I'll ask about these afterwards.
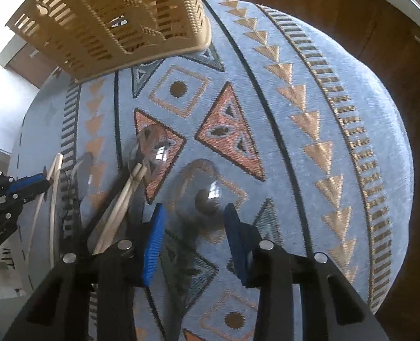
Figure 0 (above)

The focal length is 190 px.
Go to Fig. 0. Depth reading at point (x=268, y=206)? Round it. about 0.13 metres
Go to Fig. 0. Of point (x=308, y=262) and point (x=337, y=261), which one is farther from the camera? point (x=337, y=261)
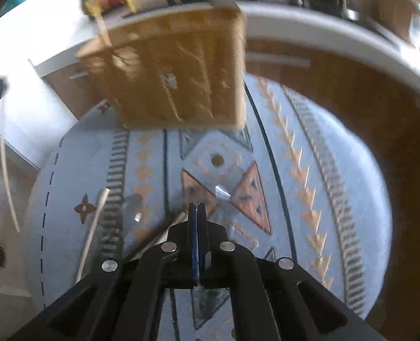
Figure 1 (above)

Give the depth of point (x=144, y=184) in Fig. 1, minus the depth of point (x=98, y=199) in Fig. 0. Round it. 0.08 metres
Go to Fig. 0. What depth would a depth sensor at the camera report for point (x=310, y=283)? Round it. about 0.06 metres
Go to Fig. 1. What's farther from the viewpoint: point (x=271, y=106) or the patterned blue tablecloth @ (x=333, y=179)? point (x=271, y=106)
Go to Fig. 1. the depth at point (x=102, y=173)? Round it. about 0.24 metres
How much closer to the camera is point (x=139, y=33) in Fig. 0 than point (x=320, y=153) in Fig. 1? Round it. 0.09 metres
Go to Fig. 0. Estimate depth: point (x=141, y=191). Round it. about 0.14 metres
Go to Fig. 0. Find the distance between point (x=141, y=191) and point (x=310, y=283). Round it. about 0.13 metres
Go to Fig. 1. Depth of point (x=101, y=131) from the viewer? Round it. about 0.28 metres
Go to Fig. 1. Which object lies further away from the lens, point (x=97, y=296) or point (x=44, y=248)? point (x=44, y=248)
